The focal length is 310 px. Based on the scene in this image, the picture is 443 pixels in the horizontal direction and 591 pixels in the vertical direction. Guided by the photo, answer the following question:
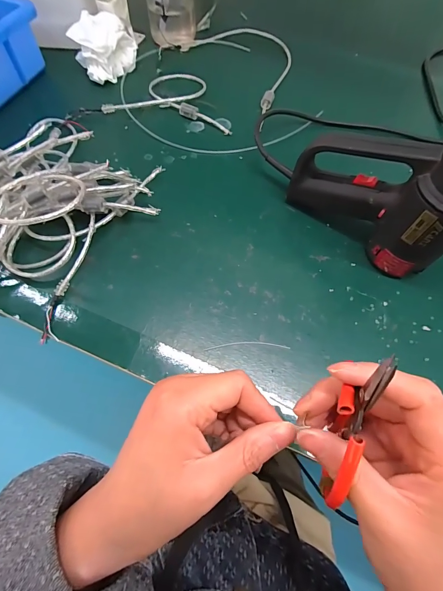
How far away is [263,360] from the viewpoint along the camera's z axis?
310 millimetres

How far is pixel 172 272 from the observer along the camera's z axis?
350 mm

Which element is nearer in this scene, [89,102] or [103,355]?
[103,355]

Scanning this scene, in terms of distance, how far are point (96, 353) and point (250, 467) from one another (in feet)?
0.678

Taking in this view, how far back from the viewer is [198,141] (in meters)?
0.440

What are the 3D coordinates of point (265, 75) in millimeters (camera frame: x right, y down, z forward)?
(71, -352, 501)

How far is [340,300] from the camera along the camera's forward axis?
0.341m

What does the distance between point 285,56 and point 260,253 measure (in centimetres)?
38.4

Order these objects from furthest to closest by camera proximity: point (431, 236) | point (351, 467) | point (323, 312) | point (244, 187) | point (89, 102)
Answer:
point (89, 102)
point (244, 187)
point (323, 312)
point (431, 236)
point (351, 467)

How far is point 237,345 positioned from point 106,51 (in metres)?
0.466

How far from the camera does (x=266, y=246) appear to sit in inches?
14.52

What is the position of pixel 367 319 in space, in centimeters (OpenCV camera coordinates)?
(15.7, 2.6, 33.2)

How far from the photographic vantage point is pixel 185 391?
164 millimetres

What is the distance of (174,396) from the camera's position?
162 millimetres

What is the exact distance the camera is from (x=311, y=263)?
14.20 inches

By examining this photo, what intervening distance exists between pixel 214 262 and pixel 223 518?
287 mm

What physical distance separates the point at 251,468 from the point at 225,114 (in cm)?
46.7

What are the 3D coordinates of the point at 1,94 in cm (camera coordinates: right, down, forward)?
(-30.9, -28.2, 44.3)

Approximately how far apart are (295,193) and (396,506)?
1.050ft

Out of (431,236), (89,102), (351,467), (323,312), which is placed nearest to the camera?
(351,467)

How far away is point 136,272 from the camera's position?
1.142ft

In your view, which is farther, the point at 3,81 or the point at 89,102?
the point at 89,102

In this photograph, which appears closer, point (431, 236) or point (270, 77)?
point (431, 236)
